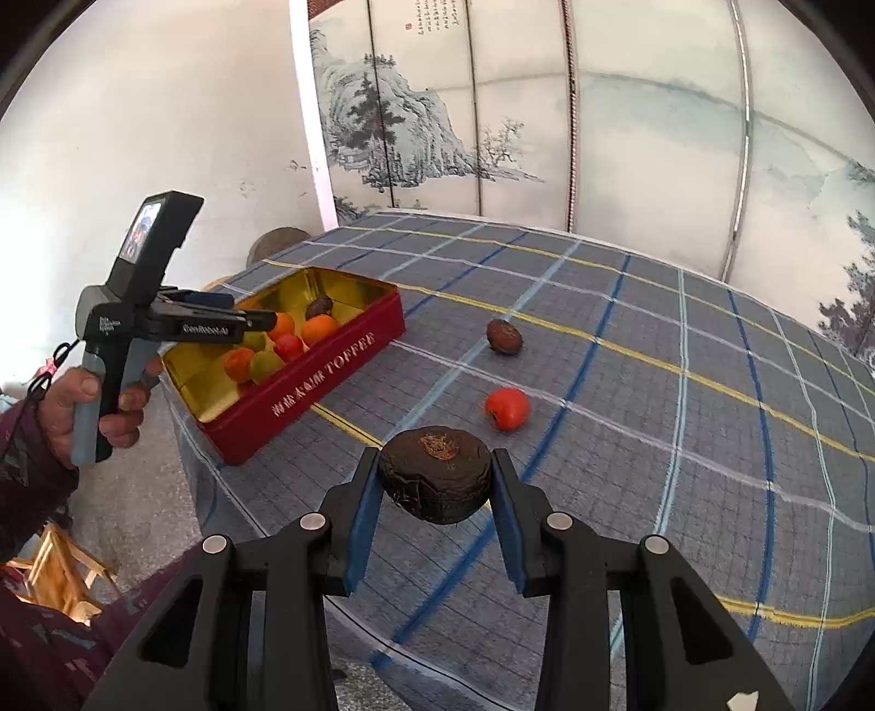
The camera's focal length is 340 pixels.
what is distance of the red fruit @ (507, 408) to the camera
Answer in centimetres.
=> About 23.4 centimetres
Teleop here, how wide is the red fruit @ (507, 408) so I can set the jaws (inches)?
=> About 1.3 inches
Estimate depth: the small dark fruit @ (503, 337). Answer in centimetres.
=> About 30.7 centimetres
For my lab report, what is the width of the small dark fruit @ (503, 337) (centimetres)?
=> About 3.9 centimetres
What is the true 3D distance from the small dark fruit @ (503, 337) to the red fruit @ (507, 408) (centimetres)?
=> About 9.4 centimetres
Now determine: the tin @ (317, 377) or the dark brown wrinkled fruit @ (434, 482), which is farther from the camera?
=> The tin
